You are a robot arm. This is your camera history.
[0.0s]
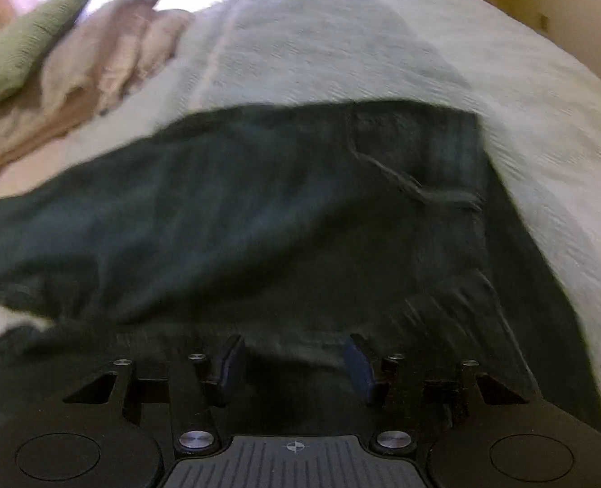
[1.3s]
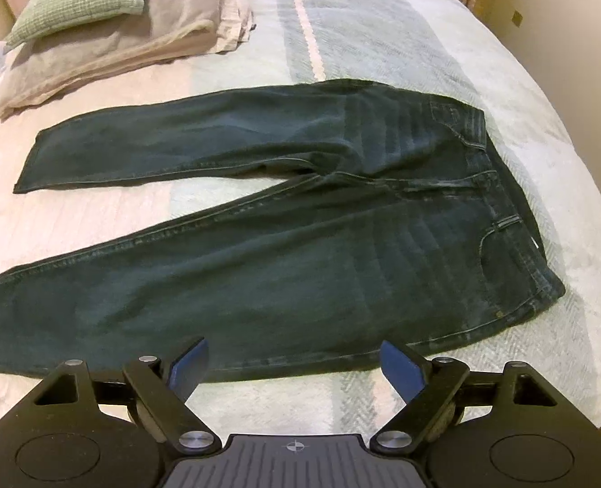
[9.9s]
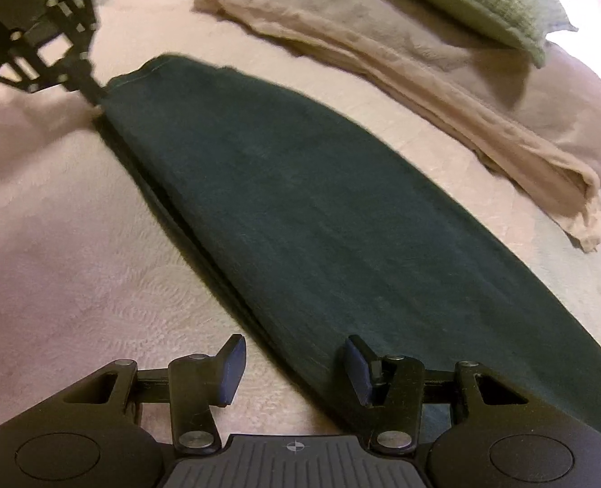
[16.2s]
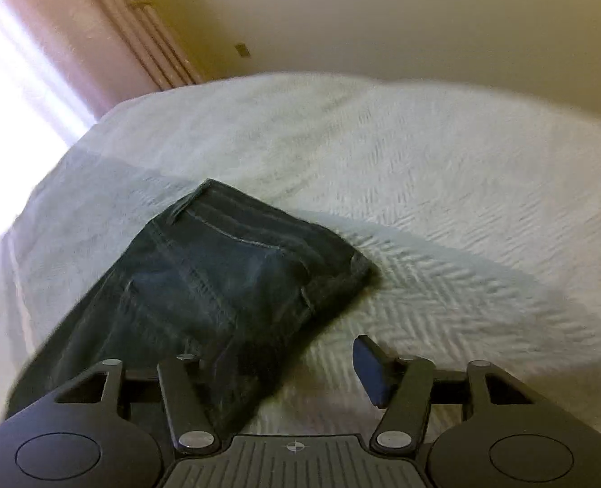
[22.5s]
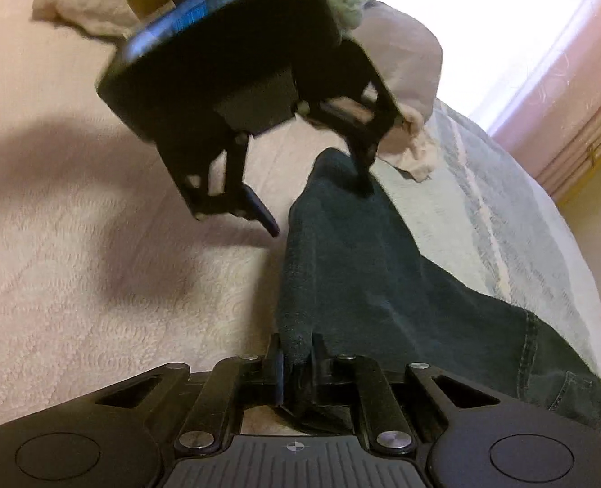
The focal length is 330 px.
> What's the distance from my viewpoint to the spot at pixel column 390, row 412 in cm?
Its depth is about 6.5 centimeters.
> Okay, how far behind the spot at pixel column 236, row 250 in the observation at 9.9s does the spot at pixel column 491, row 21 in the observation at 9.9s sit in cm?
Roughly 12.1 centimeters.
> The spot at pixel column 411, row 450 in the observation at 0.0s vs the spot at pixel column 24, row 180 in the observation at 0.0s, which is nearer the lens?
It looks like the spot at pixel column 411, row 450 in the observation at 0.0s is nearer.
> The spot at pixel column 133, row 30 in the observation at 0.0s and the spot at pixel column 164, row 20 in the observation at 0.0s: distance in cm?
Best guess: 13.1 centimeters.
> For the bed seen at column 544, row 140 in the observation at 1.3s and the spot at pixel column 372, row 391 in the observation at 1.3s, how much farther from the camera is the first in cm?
I'd say 15.5 centimeters.
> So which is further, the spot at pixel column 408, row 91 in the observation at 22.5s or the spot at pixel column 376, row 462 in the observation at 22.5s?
I think the spot at pixel column 408, row 91 in the observation at 22.5s.
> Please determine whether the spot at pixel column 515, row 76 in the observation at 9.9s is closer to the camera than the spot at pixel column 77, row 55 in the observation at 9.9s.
No
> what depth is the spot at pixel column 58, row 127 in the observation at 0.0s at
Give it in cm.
That's 52.9 centimeters.
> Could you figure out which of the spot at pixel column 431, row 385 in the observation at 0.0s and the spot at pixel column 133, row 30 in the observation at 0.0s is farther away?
That would be the spot at pixel column 133, row 30 in the observation at 0.0s.
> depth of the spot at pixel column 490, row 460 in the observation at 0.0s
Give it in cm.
The depth is 4.4 centimeters.
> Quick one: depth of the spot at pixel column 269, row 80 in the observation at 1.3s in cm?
Maybe 60.3 centimeters.
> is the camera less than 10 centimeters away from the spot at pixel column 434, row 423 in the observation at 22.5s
Yes
